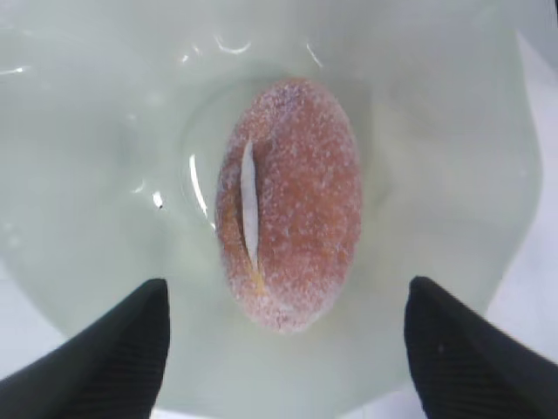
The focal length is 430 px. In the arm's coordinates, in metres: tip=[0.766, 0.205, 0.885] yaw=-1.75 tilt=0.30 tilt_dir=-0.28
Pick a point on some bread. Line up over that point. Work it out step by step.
Bread: at (289, 206)
Where the gripper would land: (282, 269)
Error right in the picture: about 0.003 m
Error up in the picture: about 0.025 m
Picture right, in the arm's axes = (cos(yaw), sin(yaw)) = (cos(-1.75), sin(-1.75)) = (-0.178, -0.984)
Picture up, in the arm's axes = (-sin(yaw), cos(yaw)) = (0.984, -0.178)
Move = error right * picture right + error up * picture up = 0.003 * (-0.178, -0.984) + 0.025 * (0.984, -0.178) = (0.024, -0.007) m
Target = tip + move = (0.766, 0.205) + (0.024, -0.007) = (0.790, 0.198) m
Length of the move = sqrt(0.024^2 + (-0.007)^2) = 0.025 m
Already lined up (within 0.02 m)? 0.025 >= 0.02, so no
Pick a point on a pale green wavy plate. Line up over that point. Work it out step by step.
Pale green wavy plate: at (87, 175)
Where the gripper would land: (282, 269)
Error right in the picture: about -0.086 m
Error up in the picture: about 0.035 m
Picture right, in the arm's axes = (cos(yaw), sin(yaw)) = (cos(-1.75), sin(-1.75)) = (-0.178, -0.984)
Picture up, in the arm's axes = (-sin(yaw), cos(yaw)) = (0.984, -0.178)
Move = error right * picture right + error up * picture up = -0.086 * (-0.178, -0.984) + 0.035 * (0.984, -0.178) = (0.050, 0.078) m
Target = tip + move = (0.766, 0.205) + (0.050, 0.078) = (0.816, 0.283) m
Length of the move = sqrt(0.050^2 + 0.078^2) = 0.093 m
Already lined up (within 0.02 m)? 0.093 >= 0.02, so no
